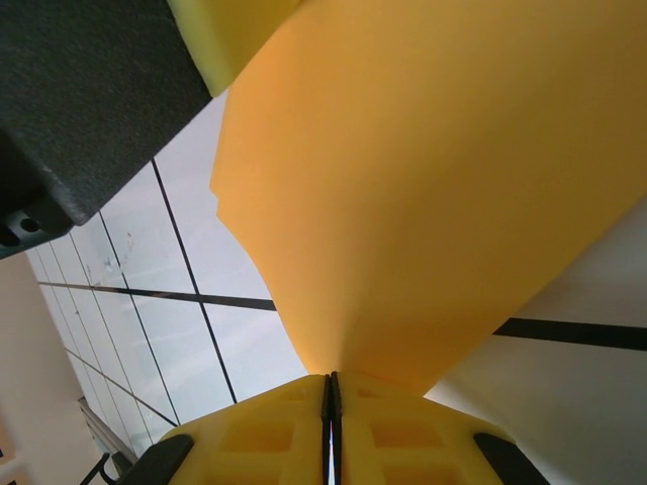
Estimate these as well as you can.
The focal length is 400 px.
The spot at column 101, row 291 is at a depth of 303 millimetres.
The direct distance between the spot at column 280, row 162 and the spot at column 219, row 150 works out to 30 millimetres.
The front-to-back separation from the spot at column 248, row 423 back to the spot at column 219, row 150 is 56 millimetres.
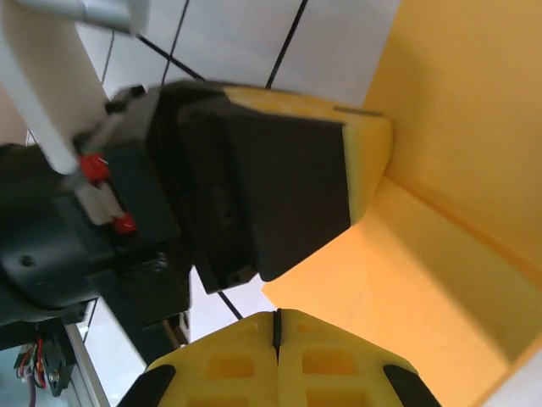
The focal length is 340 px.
The spot at column 482, row 387 is at a depth of 113 millimetres.
The direct distance between the spot at column 398, row 276 and the spot at column 159, row 153 works out to 101 millimetres.
